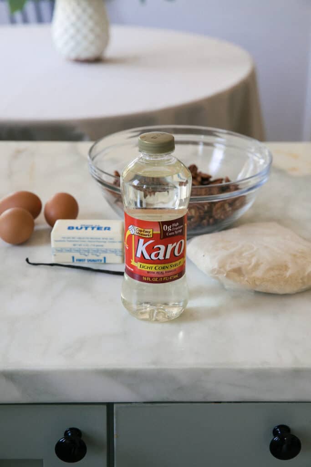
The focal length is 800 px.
**How far is the brown egg at pixel (60, 208) located from the stick of butter at pixel (88, 241)?**
Around 0.09m.

**What's the distance to the brown egg at pixel (60, 208) from the camera position?**
Around 0.98m.

**Range to the clear glass bowl at pixel (200, 154)?**
Around 1.13m.

**Need the bigger of the clear plastic bottle at pixel (155, 230) and the stick of butter at pixel (88, 241).**
The clear plastic bottle.

**0.02m wide hole, the brown egg at pixel (60, 208) pass or not
Reply YES or NO.**
NO.

**Whats the length of the clear glass bowl at pixel (200, 154)**
Around 0.24m.

**What's the depth to the stick of butter at pixel (88, 241)?**
Around 0.91m.

